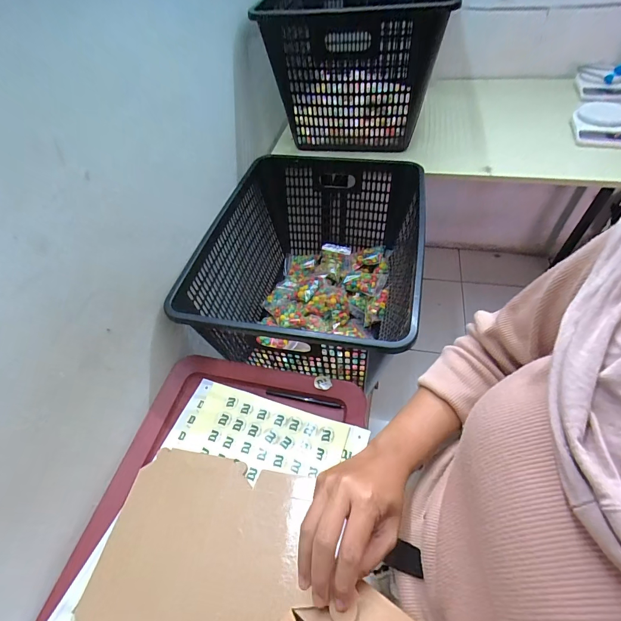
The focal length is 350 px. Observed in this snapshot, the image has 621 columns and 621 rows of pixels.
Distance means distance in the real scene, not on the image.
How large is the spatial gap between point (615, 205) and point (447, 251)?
694mm

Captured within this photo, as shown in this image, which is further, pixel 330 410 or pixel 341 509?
pixel 330 410

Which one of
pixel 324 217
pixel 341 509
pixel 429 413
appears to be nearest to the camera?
pixel 341 509

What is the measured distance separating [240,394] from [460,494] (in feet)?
1.48

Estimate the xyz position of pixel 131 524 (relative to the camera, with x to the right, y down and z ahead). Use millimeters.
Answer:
(-264, 316, 514)

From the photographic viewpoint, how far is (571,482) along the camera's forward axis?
16.4cm

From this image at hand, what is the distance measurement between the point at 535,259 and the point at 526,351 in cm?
180.0

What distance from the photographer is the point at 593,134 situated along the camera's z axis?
900 millimetres

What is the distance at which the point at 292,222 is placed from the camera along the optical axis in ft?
3.38

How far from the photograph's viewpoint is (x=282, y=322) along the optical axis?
87.7cm

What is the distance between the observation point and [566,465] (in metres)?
0.17

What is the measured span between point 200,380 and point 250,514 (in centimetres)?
25.0

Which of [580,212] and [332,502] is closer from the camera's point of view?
[332,502]

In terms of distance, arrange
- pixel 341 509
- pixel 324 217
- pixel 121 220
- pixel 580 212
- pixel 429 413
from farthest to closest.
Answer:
pixel 580 212, pixel 324 217, pixel 121 220, pixel 429 413, pixel 341 509

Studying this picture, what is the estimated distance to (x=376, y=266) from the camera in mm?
993

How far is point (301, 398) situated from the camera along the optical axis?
2.046 ft

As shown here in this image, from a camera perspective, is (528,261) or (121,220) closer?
(121,220)

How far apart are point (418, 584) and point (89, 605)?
45.0cm

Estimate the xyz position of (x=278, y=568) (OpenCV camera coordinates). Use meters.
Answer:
(-0.044, 0.348, 0.471)

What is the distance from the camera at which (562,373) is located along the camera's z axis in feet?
0.62

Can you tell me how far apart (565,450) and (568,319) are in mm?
80

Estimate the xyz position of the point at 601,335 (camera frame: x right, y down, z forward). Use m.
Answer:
(0.157, 0.014, 0.189)

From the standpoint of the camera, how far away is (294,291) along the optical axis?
974mm
